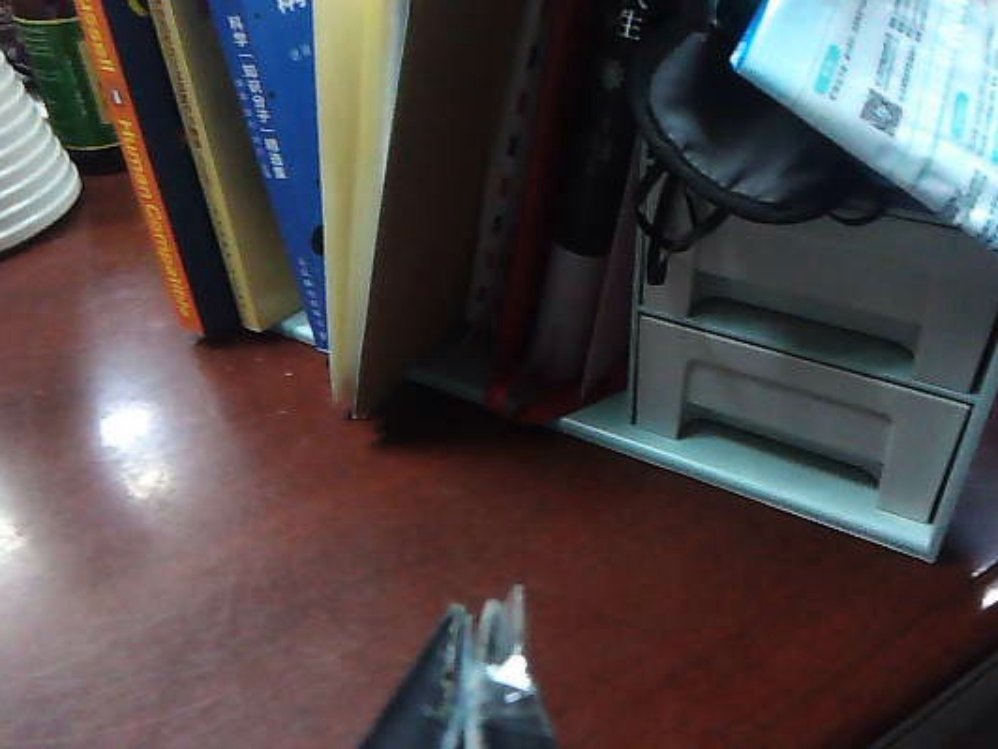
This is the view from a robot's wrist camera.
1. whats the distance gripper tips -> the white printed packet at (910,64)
roughly 20.7 cm
